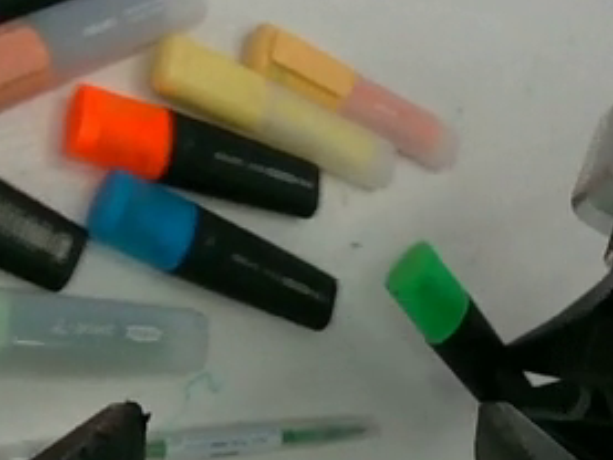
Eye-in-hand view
Which is closer to the camera if you compare the surface at <572, 310> and the surface at <450, 65>? Reply in plain English. Answer: It looks like the surface at <572, 310> is nearer.
The surface at <569, 43> or the surface at <248, 348>, which one's closer? Reply in plain English. Answer: Closer: the surface at <248, 348>
In this picture, how far from the camera is the surface at <583, 213>? Reply in plain English. Answer: Its depth is about 22.3 centimetres.
Give me the range from the camera to the surface at <496, 184>. Reply in plain English. Answer: Estimated at 44.2 centimetres.
Say the depth of the surface at <337, 1>. Reply in plain English. Answer: Estimated at 39.5 centimetres.
How far would I have to move to get from the surface at <569, 43> to the surface at <496, 184> in a straight line? Reply in plain English. Answer: roughly 12.2 centimetres
